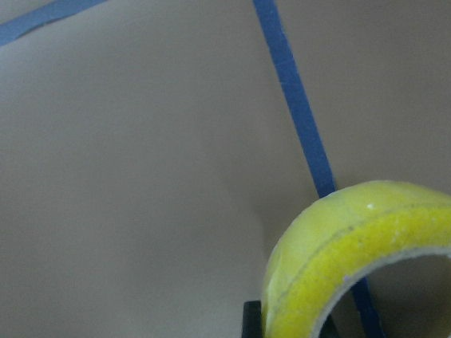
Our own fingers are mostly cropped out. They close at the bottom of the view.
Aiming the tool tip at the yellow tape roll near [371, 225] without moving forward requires 25 mm to the right and 51 mm up.
